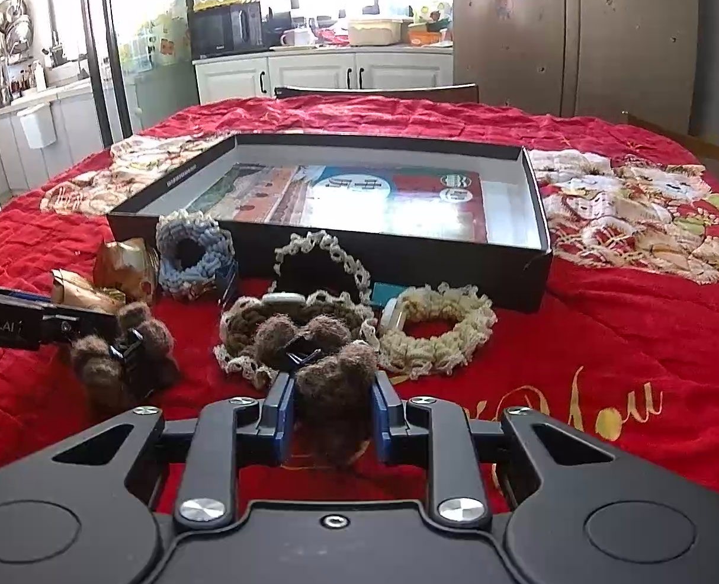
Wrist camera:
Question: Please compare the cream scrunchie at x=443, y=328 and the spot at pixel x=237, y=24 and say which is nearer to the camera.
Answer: the cream scrunchie at x=443, y=328

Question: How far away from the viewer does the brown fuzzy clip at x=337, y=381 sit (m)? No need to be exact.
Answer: roughly 0.13 meters

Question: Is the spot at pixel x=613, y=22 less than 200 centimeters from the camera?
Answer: yes

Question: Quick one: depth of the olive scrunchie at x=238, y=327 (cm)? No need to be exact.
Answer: roughly 22 centimeters

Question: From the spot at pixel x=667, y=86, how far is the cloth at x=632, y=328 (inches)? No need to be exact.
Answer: roughly 58 inches

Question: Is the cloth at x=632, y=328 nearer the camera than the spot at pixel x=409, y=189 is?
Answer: yes

